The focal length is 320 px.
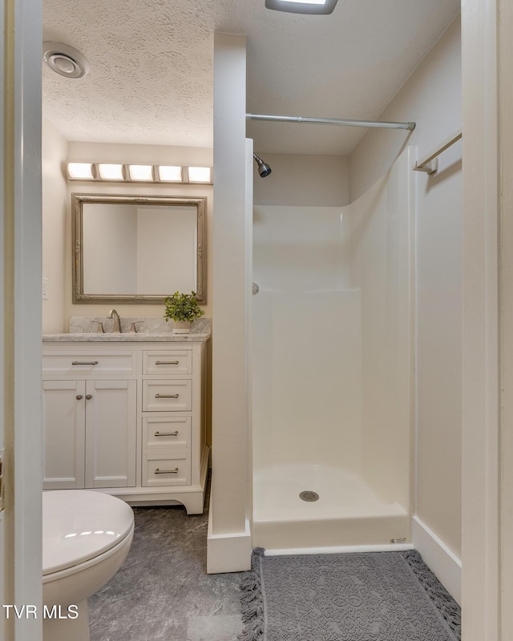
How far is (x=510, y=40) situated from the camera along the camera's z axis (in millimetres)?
479

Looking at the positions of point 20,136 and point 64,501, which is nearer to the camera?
point 20,136

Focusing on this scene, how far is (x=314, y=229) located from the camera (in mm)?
2387

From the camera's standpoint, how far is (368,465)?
1.95 meters

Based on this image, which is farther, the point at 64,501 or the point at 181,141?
the point at 181,141

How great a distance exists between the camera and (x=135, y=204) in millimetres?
2287

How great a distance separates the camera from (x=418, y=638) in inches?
41.1

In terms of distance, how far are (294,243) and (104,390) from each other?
1.59 metres

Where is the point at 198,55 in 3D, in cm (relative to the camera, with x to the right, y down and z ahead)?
(-27, -123, 149)

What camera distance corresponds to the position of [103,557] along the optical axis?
84 centimetres

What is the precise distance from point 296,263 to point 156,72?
137 cm

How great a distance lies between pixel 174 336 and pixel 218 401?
1.92 feet

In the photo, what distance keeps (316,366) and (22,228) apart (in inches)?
79.7

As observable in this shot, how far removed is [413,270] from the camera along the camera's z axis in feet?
5.01

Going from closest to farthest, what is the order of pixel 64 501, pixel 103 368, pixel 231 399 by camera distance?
pixel 64 501, pixel 231 399, pixel 103 368

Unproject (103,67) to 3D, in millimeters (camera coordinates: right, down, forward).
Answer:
(-750, -1236, 1570)

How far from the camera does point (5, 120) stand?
347 millimetres

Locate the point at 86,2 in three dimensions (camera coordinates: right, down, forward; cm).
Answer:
(-65, -122, 123)

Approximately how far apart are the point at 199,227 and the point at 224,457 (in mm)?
1601

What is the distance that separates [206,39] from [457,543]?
7.49 ft

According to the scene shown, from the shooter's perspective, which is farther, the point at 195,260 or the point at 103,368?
the point at 195,260

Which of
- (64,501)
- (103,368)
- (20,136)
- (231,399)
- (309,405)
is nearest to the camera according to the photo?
(20,136)

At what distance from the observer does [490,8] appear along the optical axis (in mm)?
508
